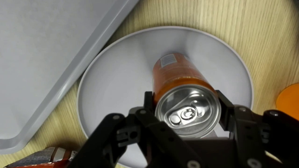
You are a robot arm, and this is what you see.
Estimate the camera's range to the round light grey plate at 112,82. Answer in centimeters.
roughly 24.7 cm
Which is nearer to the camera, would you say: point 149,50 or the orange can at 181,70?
the orange can at 181,70
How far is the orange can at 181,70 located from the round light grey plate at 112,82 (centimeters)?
roughly 12.1 cm
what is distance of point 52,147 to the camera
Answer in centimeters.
roughly 27.0 cm
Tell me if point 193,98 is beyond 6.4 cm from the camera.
yes
